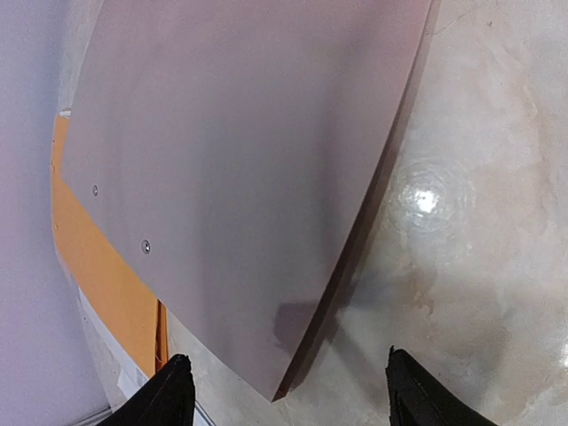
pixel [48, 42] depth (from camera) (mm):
360
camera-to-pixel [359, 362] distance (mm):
119
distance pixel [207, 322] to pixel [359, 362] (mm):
76
